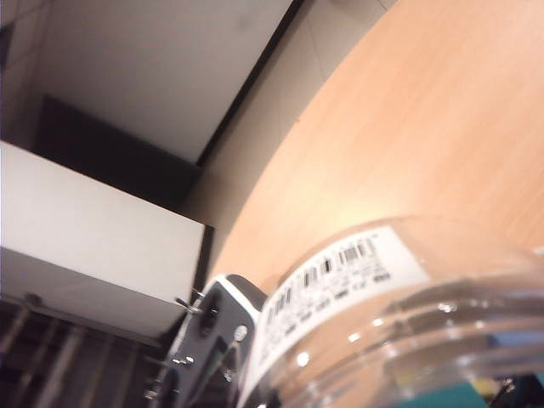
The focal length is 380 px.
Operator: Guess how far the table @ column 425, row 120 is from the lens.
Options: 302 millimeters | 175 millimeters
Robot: 302 millimeters
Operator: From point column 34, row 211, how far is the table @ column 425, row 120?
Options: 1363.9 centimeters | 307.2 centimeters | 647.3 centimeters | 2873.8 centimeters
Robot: 307.2 centimeters
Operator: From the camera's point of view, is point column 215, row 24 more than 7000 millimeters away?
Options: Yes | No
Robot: No
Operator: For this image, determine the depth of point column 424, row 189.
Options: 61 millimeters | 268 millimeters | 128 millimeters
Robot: 268 millimeters
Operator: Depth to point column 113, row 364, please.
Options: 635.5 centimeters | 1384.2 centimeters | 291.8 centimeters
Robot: 291.8 centimeters
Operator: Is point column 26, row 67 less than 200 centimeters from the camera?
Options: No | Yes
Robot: No
